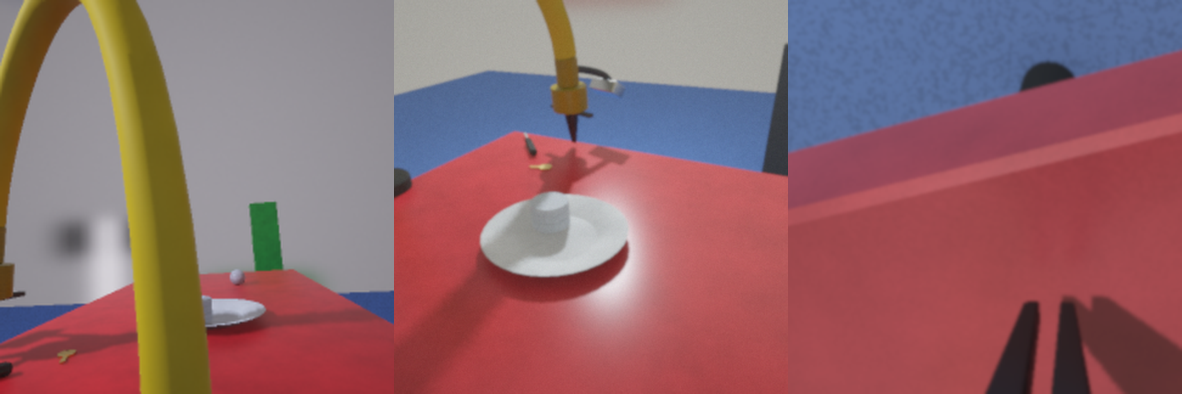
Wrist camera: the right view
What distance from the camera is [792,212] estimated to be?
11.7 cm

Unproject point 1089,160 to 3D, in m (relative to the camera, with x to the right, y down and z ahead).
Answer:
(0.017, -0.006, 0.099)

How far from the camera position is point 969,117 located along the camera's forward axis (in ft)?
0.405

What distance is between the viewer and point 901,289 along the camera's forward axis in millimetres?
121

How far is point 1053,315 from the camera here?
0.118m

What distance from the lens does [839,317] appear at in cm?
12.8

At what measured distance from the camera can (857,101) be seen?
1.086m

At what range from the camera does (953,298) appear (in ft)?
0.394

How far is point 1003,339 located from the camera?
0.124 metres

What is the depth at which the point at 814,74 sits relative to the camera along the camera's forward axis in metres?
1.074
